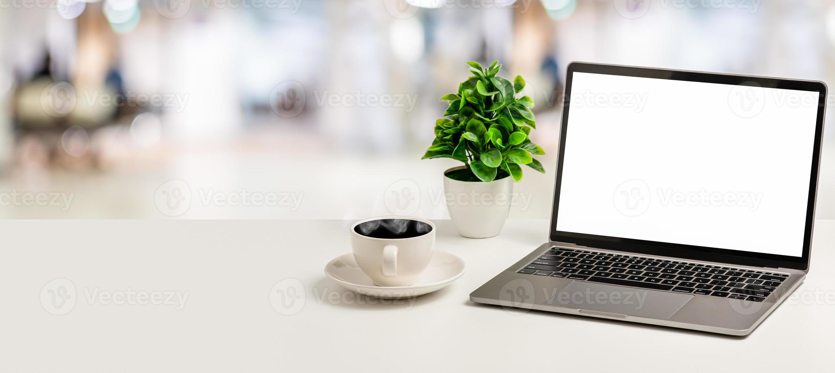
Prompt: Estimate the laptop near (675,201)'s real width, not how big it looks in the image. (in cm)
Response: 33.2cm

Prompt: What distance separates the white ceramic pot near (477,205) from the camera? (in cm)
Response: 123.1cm

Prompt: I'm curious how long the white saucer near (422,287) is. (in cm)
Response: 13.8cm

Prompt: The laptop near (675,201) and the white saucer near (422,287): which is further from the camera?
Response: The laptop

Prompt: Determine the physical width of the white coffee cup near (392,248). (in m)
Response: 0.081m

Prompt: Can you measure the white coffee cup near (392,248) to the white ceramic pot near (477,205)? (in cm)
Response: 27.3cm

